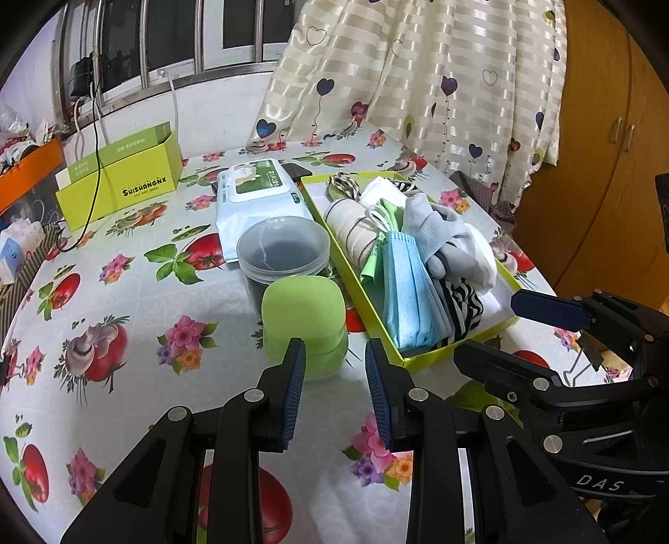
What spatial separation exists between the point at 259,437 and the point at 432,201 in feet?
1.065

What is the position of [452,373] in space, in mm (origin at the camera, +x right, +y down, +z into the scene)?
(93, 72, 176)

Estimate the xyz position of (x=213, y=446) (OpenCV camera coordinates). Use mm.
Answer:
(-39, 54, 65)

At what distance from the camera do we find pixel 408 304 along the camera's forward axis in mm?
164

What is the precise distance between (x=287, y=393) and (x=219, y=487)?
4.4cm

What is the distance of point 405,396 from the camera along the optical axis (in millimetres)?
77

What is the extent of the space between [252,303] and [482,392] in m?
0.205

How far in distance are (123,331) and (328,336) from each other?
8.02 inches

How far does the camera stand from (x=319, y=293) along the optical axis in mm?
150

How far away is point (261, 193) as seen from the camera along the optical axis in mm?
234

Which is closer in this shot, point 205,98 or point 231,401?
point 231,401

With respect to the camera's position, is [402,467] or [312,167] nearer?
[402,467]

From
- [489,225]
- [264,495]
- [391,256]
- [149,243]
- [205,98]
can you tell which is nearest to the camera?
[264,495]

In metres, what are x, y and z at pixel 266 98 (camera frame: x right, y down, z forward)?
(-0.149, -0.412, 0.463)

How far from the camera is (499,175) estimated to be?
70.0cm

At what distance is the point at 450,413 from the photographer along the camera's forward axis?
0.215 ft

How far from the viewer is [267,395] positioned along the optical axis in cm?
7.8

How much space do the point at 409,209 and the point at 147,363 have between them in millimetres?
256

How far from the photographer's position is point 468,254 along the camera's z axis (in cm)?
17.8

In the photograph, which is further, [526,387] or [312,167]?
[312,167]

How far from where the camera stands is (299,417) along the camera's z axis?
0.152 metres

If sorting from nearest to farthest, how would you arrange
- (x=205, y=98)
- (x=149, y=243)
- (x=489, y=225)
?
(x=149, y=243)
(x=489, y=225)
(x=205, y=98)

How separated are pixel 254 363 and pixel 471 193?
691 mm
